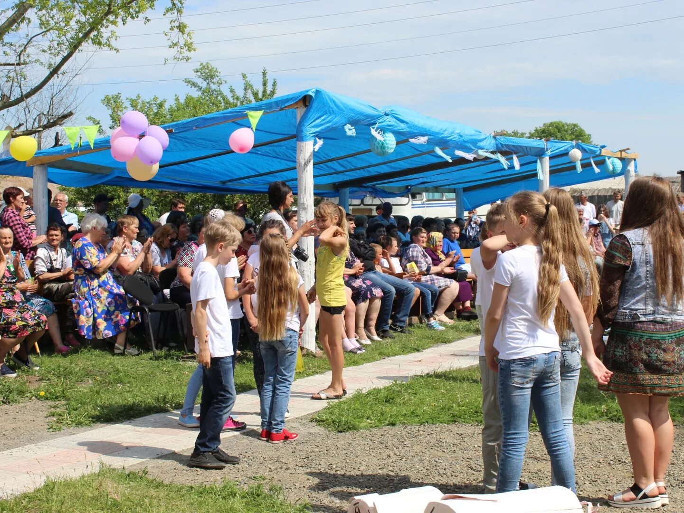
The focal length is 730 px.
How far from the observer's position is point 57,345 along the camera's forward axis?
9.04 metres

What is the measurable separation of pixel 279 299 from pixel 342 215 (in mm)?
1653

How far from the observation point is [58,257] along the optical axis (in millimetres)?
9451

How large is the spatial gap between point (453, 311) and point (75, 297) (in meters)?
6.55

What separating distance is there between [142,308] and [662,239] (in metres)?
6.74

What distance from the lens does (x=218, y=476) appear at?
15.4 feet

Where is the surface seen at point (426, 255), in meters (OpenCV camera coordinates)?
(1.42, -0.01, 12.36)

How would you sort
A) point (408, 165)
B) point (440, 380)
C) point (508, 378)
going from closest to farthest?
1. point (508, 378)
2. point (440, 380)
3. point (408, 165)

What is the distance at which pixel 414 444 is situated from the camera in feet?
17.8

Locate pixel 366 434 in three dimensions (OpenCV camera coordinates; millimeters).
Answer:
(194, 1381, 5686)

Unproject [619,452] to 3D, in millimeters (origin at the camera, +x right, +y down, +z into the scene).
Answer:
(1974, 1395, 5203)

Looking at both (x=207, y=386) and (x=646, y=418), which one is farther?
(x=207, y=386)

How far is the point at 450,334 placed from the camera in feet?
36.6

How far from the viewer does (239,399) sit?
6.88 m

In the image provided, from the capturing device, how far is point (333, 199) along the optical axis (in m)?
19.4

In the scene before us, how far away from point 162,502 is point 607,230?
15.4m

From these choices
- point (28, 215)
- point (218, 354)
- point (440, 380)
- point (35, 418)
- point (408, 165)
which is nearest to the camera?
point (218, 354)

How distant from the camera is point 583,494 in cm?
439

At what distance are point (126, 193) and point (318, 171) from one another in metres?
13.5

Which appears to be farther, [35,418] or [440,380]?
[440,380]

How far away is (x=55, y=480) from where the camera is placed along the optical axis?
435 cm

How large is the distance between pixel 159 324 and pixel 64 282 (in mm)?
1312

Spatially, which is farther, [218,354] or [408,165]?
[408,165]
